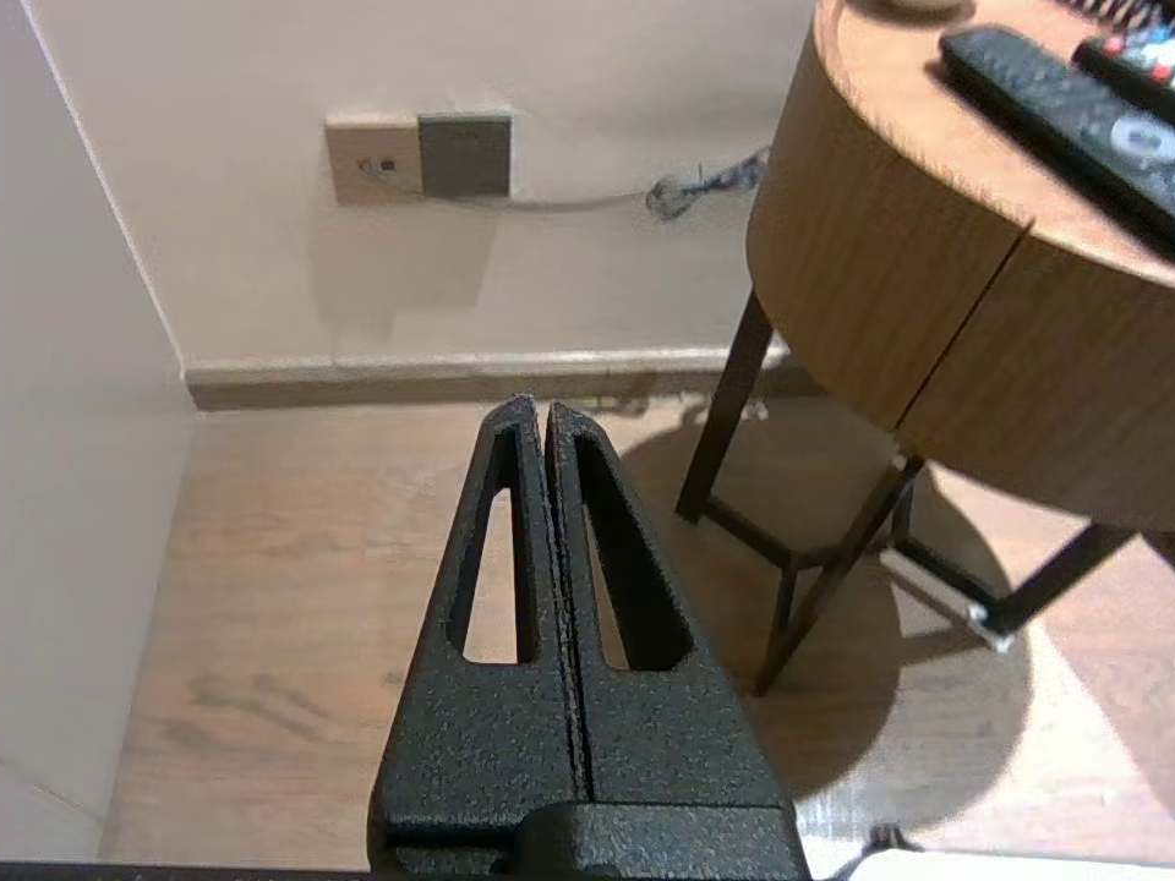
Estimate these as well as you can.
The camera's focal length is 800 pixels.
> Planning a pinch grasp: is the wall socket located at <440, 154> narrower than the 2 inches finger gap?
No.
> For this image, determine the depth of the wall socket located at <440, 154>. (Unit: inches)
32.8 inches.
> real length of the wall socket located at <440, 154> in inches?
7.4 inches.
